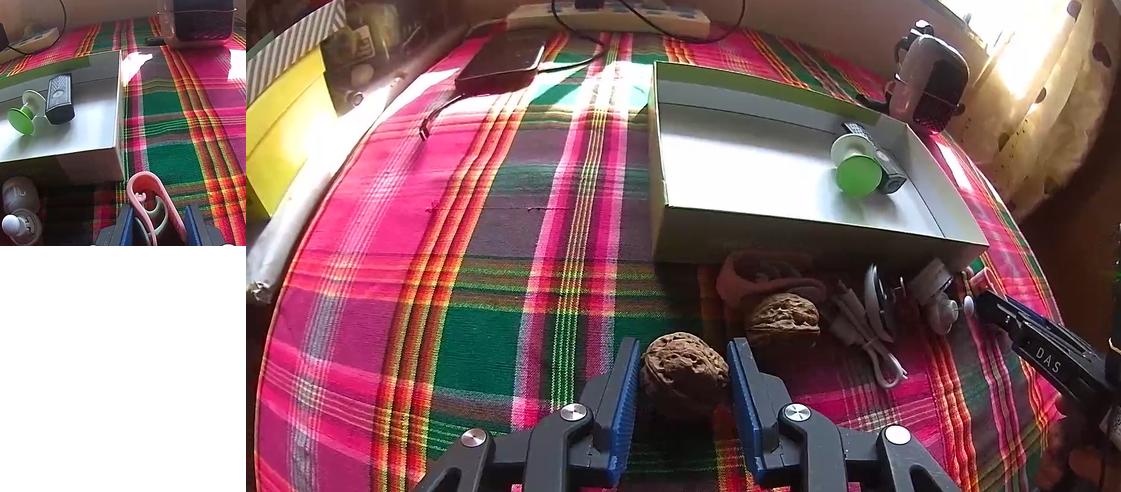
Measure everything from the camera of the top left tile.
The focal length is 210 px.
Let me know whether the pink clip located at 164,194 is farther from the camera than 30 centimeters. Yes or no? No.
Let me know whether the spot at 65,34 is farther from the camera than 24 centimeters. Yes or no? Yes.
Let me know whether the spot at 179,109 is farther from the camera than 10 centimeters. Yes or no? Yes.
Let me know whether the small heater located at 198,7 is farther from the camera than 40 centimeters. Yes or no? No.
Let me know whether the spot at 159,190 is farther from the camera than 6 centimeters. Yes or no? Yes.
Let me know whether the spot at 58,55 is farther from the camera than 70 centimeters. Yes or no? No.
